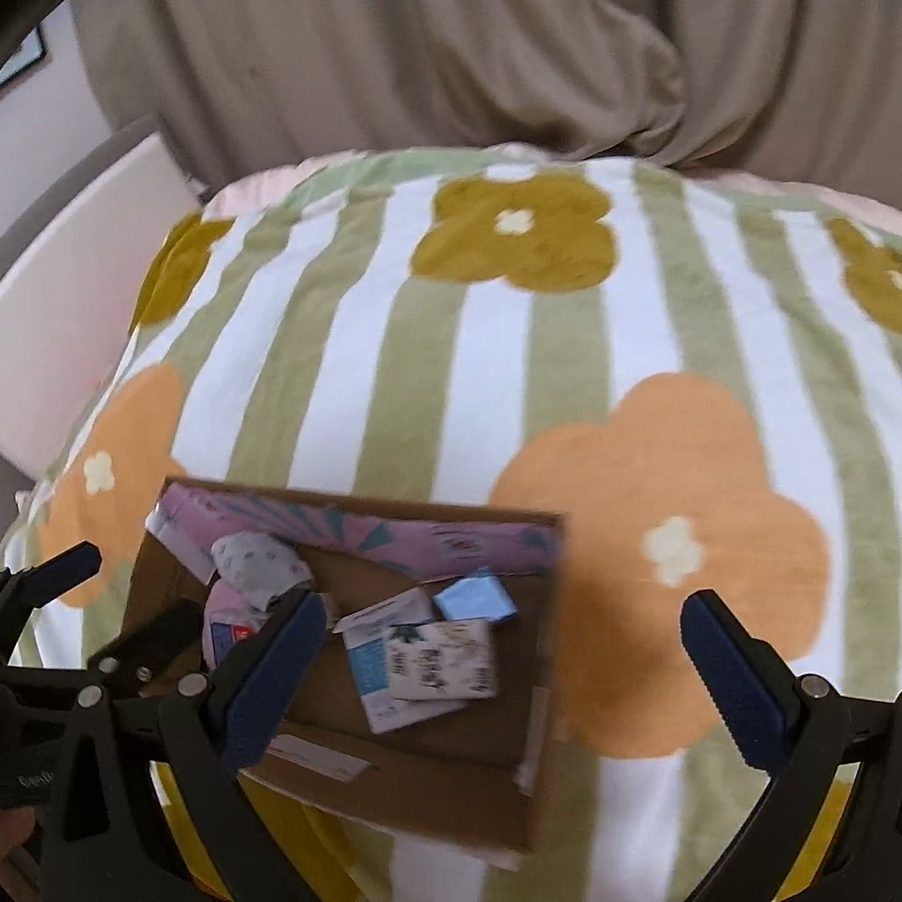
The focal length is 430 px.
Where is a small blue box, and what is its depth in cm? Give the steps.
Location: (477, 596)
Edge pixels: (449, 620), (503, 587)
Size in pixels = sqrt((503 - 449)^2 + (620 - 587)^2) = 63 px
Actual size ≈ 3.9 cm
Distance from the camera = focal length * actual size / size in pixels = 430 * 3.9 / 63 = 26.6 cm
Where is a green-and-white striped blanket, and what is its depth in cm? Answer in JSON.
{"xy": [770, 402], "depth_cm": 31.2}
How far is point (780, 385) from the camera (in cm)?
31.7
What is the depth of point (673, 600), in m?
0.266
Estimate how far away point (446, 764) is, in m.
0.219
